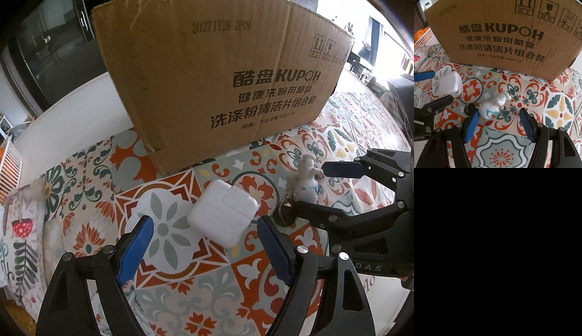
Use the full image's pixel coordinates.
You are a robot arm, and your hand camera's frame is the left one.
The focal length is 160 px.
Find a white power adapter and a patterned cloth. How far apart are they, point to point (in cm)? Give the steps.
White power adapter: pixel (223, 216), depth ≈ 11.3 cm
Patterned cloth: pixel (168, 297), depth ≈ 10.8 cm
Offset across the image ≈ 9.1 cm
Depth offset = 11.3 − 10.8 = 0.5 cm
Distance = √(offset across the image² + depth offset²) = √(9.1² + 0.5²) = 9.1 cm
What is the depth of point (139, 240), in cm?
9.0
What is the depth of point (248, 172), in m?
0.160
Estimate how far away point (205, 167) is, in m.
0.164
